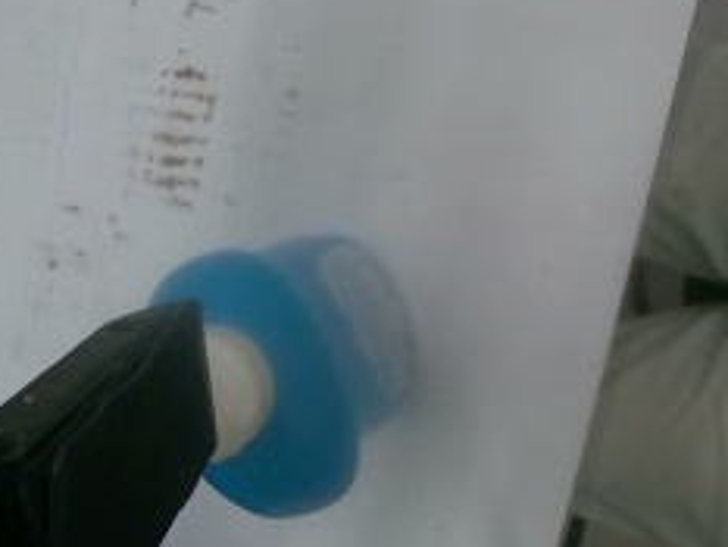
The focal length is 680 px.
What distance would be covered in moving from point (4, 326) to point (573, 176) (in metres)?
0.31

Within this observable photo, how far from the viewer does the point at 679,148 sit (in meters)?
0.45

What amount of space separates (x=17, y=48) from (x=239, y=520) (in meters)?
0.28

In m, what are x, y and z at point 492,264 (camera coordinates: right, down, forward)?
(0.066, -0.005, 0.339)

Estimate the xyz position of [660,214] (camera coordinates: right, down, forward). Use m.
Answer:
(0.213, -0.043, 0.466)

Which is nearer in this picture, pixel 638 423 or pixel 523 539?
pixel 523 539

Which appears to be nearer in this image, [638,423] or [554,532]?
[554,532]

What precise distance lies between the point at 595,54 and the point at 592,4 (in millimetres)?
24

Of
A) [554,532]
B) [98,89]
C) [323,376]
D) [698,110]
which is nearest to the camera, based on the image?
[323,376]

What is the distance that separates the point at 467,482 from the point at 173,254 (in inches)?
7.65

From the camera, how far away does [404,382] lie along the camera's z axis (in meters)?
0.35

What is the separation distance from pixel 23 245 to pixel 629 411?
0.39 m

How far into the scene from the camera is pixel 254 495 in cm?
19.4

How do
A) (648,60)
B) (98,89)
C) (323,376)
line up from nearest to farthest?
(323,376) < (648,60) < (98,89)

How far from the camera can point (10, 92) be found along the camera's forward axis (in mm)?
379

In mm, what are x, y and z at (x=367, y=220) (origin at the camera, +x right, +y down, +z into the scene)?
(3, -27, 349)

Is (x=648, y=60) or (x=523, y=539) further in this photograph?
(x=523, y=539)

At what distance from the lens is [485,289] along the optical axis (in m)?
0.34

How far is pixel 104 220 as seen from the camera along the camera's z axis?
1.227ft

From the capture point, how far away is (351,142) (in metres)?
0.35

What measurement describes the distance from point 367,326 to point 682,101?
10.94 inches

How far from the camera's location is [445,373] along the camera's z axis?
34.7 cm

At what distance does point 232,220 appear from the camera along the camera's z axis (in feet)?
1.19
